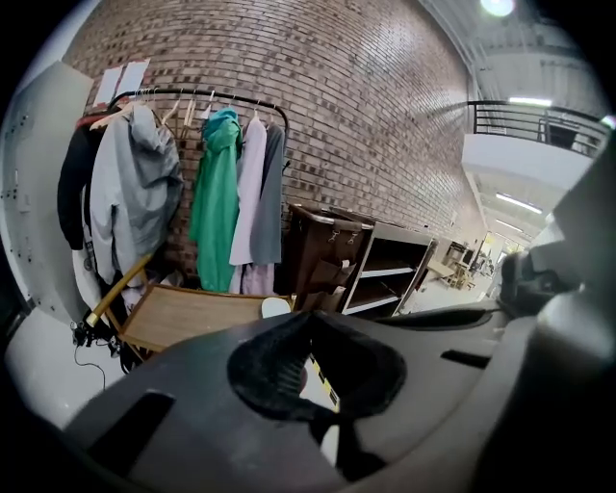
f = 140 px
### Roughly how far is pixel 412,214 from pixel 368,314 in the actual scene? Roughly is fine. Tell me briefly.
~4 ft

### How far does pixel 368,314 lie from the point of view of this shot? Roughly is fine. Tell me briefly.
Its depth is about 4 ft.

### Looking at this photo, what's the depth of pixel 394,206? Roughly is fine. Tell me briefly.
The depth is 5 ft.

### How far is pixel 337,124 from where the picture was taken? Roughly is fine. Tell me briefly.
About 3 ft.

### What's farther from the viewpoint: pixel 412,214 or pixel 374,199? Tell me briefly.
Pixel 412,214 is the more distant one.

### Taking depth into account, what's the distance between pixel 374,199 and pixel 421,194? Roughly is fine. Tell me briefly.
I'd say 3 ft.

